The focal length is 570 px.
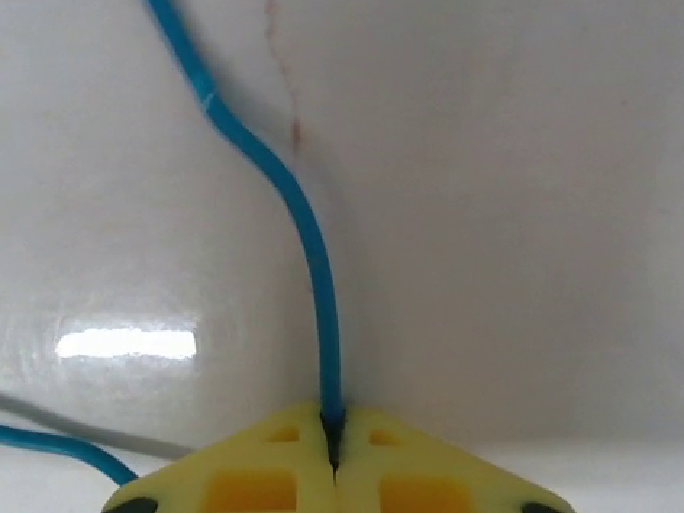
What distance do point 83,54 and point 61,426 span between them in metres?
0.061

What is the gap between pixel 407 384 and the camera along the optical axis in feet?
0.299

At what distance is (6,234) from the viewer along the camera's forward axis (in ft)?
0.276

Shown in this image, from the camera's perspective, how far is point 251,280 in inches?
3.37

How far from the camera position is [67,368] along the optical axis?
92 millimetres

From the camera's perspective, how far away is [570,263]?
8.3 centimetres

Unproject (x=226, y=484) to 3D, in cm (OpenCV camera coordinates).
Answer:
(-1.4, 2.8, 7.1)

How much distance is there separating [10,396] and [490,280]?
0.080 meters

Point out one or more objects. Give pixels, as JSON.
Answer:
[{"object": "blue cable", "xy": [305, 234]}]

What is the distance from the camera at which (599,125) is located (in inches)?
3.02

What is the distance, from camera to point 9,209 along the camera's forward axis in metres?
0.083

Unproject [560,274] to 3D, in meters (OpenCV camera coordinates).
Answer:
(0.032, 0.003, 0.084)

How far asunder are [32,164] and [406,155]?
54 mm

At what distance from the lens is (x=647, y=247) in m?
0.082

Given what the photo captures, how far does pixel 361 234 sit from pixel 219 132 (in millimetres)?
25
